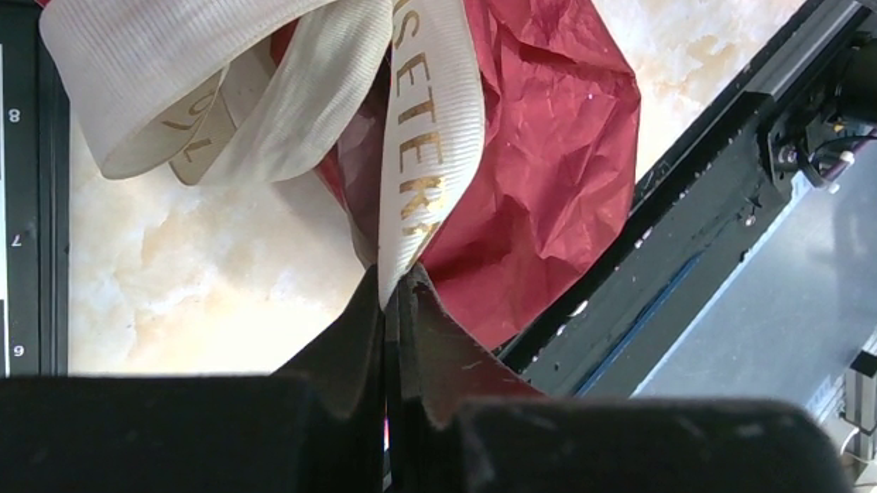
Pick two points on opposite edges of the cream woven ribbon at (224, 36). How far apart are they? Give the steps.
Real size ≈ 7.7 cm
Edge pixels: (49, 4), (480, 84)
Size in pixels = sqrt((480 - 49)^2 + (84 - 4)^2) = 438 px
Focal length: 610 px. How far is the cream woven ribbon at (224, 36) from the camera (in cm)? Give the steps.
Depth = focal length * real size / size in pixels = 610 * 7.7 / 438 = 10.7 cm
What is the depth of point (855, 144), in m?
0.488
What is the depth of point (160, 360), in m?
0.230
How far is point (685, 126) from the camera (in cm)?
37.8
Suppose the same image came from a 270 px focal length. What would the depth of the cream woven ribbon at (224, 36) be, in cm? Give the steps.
Depth = focal length * real size / size in pixels = 270 * 7.7 / 438 = 4.7 cm
